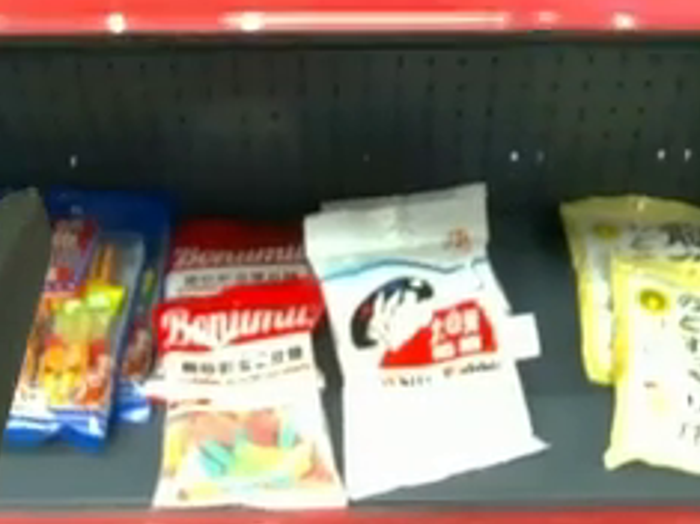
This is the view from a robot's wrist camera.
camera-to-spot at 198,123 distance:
77.8 cm
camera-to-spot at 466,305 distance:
70.4 cm
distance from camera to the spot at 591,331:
73.3 cm
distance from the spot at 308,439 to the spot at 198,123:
27.3 cm
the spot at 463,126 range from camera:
78.1 cm
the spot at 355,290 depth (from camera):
71.3 cm
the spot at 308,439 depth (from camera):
66.1 cm
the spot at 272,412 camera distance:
66.8 cm
